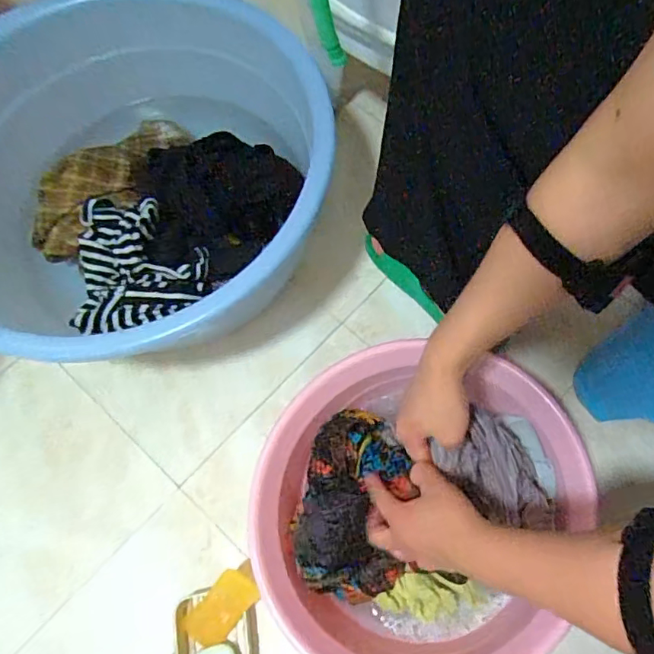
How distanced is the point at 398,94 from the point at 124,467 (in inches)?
21.95

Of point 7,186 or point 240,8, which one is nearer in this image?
point 240,8

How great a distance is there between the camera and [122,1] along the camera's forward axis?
72.6 centimetres

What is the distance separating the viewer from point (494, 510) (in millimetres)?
512

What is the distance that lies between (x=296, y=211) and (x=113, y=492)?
423mm

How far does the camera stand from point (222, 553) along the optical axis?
678 millimetres

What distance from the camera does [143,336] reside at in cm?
55.9

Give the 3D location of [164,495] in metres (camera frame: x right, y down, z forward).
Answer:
(-0.195, 0.215, 0.701)

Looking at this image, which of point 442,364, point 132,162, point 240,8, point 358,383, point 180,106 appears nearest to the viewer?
point 442,364

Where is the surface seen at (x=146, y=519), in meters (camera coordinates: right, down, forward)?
(-0.214, 0.241, 0.692)

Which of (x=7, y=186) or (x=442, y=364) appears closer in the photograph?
(x=442, y=364)

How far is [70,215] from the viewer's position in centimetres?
75.7

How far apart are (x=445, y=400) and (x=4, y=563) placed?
0.60 meters

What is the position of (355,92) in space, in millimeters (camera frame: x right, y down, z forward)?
(56, -382, 874)

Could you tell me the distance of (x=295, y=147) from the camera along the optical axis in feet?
2.63

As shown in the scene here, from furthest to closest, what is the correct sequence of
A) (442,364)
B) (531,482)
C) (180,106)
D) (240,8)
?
1. (180,106)
2. (240,8)
3. (531,482)
4. (442,364)

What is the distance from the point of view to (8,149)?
2.724ft

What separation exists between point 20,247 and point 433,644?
745 mm

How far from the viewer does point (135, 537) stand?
68.7cm

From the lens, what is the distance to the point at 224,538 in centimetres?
68.5

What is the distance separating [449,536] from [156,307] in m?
0.39

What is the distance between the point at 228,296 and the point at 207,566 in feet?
1.14

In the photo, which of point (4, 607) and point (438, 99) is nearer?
point (438, 99)
